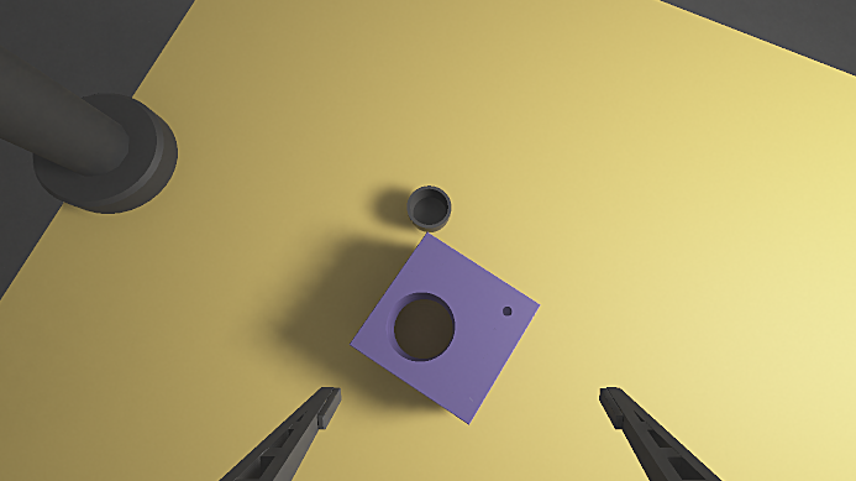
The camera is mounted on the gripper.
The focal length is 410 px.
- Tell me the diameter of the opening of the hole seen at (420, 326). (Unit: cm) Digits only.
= 4.4
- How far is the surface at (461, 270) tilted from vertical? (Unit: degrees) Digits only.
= 90
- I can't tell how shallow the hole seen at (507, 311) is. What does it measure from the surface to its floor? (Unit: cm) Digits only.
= 0.4
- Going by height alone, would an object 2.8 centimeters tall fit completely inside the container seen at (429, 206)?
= no
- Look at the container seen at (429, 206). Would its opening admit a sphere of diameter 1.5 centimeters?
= yes
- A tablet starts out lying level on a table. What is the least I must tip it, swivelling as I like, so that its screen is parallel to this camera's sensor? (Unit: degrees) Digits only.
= 14
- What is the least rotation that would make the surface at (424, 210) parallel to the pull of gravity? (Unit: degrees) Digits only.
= 90
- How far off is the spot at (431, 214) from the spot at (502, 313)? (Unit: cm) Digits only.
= 10.1
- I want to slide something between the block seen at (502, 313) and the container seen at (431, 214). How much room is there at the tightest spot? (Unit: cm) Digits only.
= 0.9
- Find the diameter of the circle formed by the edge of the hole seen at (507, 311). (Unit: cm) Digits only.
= 0.6
